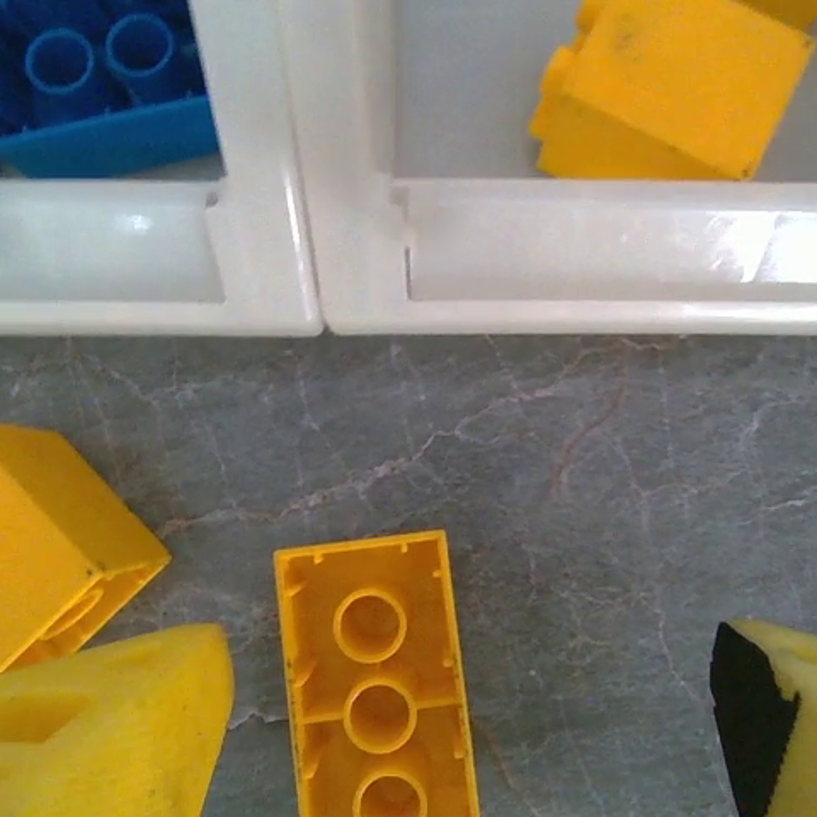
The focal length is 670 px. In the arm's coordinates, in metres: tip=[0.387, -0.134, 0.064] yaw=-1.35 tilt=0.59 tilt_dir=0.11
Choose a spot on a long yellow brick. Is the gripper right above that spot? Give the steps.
Long yellow brick: pixel (375, 673)
Spot straight below the gripper: (450, 615)
Error right in the picture ≈ -0.015 m
Error up in the picture ≈ -0.010 m
Picture right, in the arm's axes = (cos(yaw), sin(yaw)) = (cos(-1.35), sin(-1.35)) = (0.219, -0.976)
Picture up, in the arm's axes = (-sin(yaw), cos(yaw)) = (0.976, 0.219)
Move = error right · picture right + error up · picture up = -0.015 · (0.219, -0.976) + (-0.010) · (0.976, 0.219) = (-0.013, 0.012) m
Goal = tip + move = (0.387, -0.134) + (-0.013, 0.012) = (0.374, -0.122) m
Length of the move = √((-0.013)² + 0.012²) = 0.018 m
Lined up (within 0.02 m)? 0.018 < 0.02, so yes
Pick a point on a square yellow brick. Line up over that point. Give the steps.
Square yellow brick: pixel (11, 545)
Spot straight below the gripper: (450, 615)
Error right in the picture ≈ -0.077 m
Error up in the picture ≈ 0.015 m
Picture right, in the arm's axes = (cos(yaw), sin(yaw)) = (cos(-1.35), sin(-1.35)) = (0.219, -0.976)
Picture up, in the arm's axes = (-sin(yaw), cos(yaw)) = (0.976, 0.219)
Move = error right · picture right + error up · picture up = -0.077 · (0.219, -0.976) + 0.015 · (0.976, 0.219) = (-0.002, 0.078) m
Goal = tip + move = (0.387, -0.134) + (-0.002, 0.078) = (0.385, -0.056) m
Length of the move = √((-0.002)² + 0.078²) = 0.078 m
Lined up to begin with (within 0.02 m)? 0.078 ≥ 0.02, so no
